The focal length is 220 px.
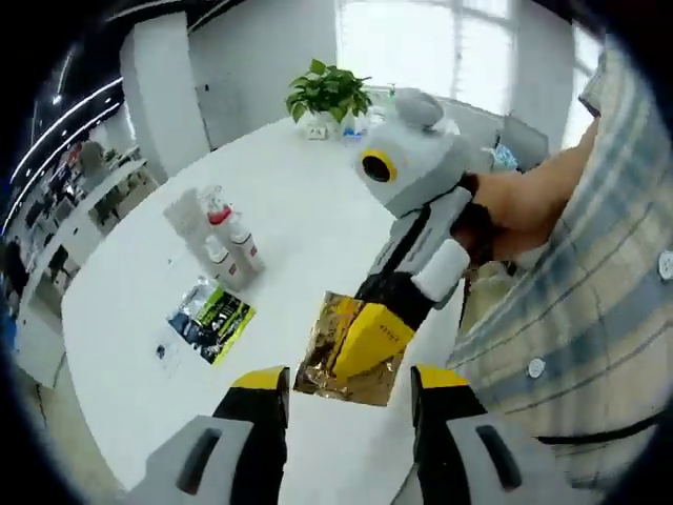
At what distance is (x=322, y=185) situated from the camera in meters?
0.57

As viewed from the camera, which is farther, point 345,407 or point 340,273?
point 340,273

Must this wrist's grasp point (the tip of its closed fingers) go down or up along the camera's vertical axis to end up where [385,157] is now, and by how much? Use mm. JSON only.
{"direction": "up", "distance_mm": 119}

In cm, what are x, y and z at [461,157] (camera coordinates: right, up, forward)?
(7.5, 7.0, 11.8)

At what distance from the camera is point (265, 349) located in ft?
0.93

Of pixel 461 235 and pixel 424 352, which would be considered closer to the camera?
pixel 461 235

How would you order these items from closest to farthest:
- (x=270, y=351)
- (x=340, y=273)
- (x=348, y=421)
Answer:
1. (x=348, y=421)
2. (x=270, y=351)
3. (x=340, y=273)

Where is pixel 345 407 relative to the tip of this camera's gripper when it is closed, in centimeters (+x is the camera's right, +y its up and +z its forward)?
(0.2, -12.8, 11.2)

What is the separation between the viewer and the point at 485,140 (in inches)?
59.36

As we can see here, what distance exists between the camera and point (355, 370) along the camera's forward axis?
0.369 ft

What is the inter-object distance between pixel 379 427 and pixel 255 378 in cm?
21.6

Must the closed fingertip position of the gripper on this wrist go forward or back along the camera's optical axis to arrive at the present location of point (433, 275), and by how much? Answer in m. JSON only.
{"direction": "back", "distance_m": 0.019}

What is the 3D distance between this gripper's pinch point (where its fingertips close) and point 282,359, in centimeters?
19.1

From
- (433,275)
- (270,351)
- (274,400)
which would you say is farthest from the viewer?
(270,351)

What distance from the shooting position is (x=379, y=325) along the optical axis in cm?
10.9

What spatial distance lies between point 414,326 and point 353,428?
0.20 m

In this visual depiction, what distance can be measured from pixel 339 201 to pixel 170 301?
0.44m

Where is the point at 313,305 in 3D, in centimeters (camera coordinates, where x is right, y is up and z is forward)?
(-4.9, -6.2, 33.4)

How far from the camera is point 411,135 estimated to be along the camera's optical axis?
119 mm

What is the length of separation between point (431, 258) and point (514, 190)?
8.8 centimetres

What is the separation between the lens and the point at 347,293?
0.35 m

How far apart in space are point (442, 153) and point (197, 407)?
389mm

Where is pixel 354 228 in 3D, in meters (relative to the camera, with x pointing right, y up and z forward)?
(0.018, 0.074, 0.451)

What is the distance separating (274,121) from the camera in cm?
232.5

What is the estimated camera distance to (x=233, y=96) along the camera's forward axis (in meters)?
2.11

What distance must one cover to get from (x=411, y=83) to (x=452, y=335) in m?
2.20

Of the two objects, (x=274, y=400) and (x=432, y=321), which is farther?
(x=432, y=321)
